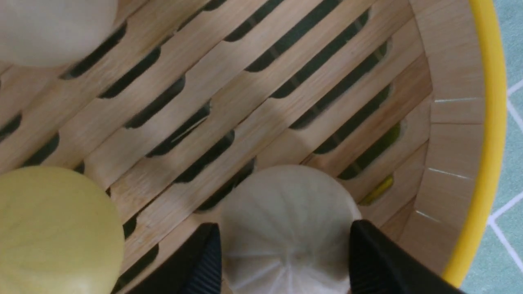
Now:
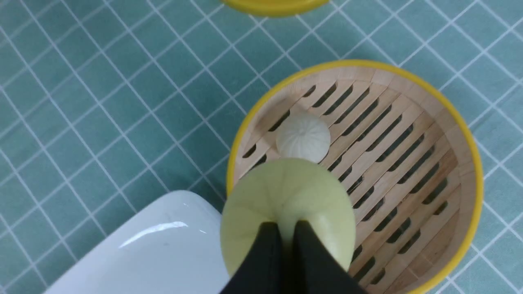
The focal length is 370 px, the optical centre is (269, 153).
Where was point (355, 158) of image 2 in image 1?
[195, 55]
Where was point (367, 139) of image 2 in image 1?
[229, 9]
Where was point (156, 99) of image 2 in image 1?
out of view
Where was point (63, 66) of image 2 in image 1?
out of view
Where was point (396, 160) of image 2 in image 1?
[295, 70]
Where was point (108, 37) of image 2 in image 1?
out of view
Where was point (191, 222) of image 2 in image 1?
out of view
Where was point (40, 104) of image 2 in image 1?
out of view
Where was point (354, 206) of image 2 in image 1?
[183, 175]
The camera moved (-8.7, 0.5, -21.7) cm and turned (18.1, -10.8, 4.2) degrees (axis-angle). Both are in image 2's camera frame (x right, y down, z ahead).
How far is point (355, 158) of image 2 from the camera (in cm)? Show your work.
In image 1: (195, 55)
Lens distortion: small
Corrected for the turn = (195, 55) rotated by (-18.1, 10.8, -4.2) degrees = (265, 178)
Parallax in x = 265 - 355 = -90 px
Pixels from centre = 265 - 269 = -4 px
Depth = (focal length × move right - pixels from centre × move ahead) / parallax = (370 × (-8.7) - (-4) × (-21.7)) / (-90) = (-3219 - 86.8) / (-90) = -3305.8 / (-90) = 36.7 cm
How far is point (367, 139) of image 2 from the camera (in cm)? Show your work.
In image 1: (229, 9)
Lens distortion: small
Corrected for the turn = (229, 9) rotated by (-18.1, 10.8, -4.2) degrees = (294, 134)
Parallax in x = 294 - 367 = -73 px
Pixels from centre = 294 - 269 = 25 px
Depth = (focal length × move right - pixels from centre × move ahead) / parallax = (370 × (-8.7) - 25 × (-21.7)) / (-73) = (-3219 - (-542.5)) / (-73) = -2676.5 / (-73) = 36.7 cm
